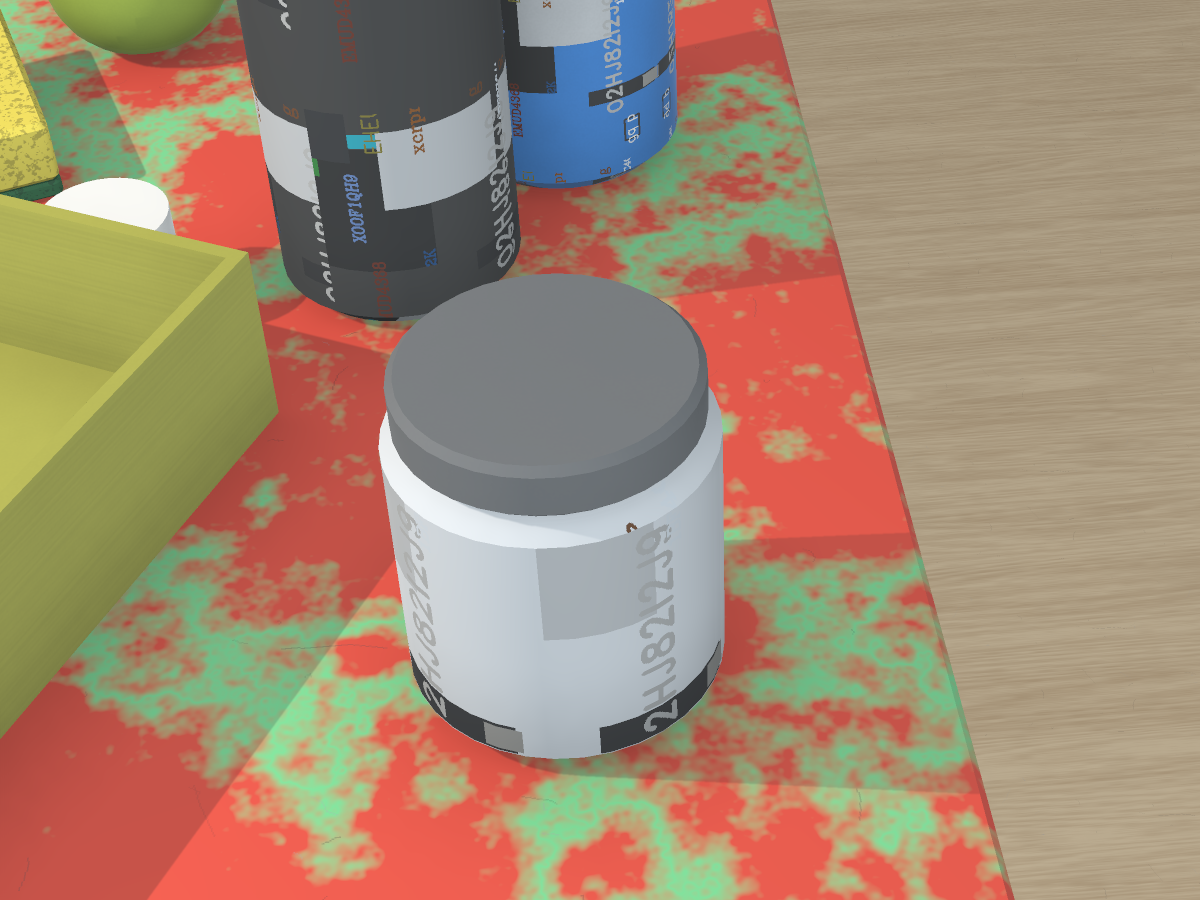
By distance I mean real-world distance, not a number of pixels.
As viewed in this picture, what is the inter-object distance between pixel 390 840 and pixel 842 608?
137 millimetres

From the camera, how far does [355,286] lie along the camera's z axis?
0.640 m

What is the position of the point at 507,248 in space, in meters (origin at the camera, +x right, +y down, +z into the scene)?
(-0.030, -0.065, 0.658)

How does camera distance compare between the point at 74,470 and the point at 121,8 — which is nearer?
the point at 74,470

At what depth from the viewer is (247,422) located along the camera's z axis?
60.7 cm

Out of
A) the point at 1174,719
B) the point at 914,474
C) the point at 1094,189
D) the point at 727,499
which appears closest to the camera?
the point at 727,499

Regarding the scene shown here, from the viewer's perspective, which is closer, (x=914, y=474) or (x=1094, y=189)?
(x=914, y=474)

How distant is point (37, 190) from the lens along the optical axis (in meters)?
0.714

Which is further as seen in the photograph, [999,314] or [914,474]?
[999,314]

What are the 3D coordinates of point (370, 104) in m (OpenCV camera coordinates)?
(-0.067, -0.100, 0.596)

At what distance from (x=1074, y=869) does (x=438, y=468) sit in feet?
3.207

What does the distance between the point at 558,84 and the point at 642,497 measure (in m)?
0.248

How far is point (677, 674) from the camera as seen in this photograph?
19.81 inches

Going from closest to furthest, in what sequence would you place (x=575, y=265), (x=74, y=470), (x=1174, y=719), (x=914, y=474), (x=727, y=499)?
(x=74, y=470), (x=727, y=499), (x=575, y=265), (x=1174, y=719), (x=914, y=474)

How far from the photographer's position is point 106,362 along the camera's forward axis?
2.083ft

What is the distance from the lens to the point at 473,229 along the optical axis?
638 mm

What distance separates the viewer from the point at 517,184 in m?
0.711

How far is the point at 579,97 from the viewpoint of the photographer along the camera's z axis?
2.226 feet

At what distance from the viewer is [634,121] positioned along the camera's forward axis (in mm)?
694

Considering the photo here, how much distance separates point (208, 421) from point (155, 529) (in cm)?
3.5

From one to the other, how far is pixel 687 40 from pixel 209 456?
286mm

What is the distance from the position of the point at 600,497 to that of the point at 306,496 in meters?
0.161

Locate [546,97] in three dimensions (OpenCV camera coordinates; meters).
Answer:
(-0.018, -0.116, 0.678)
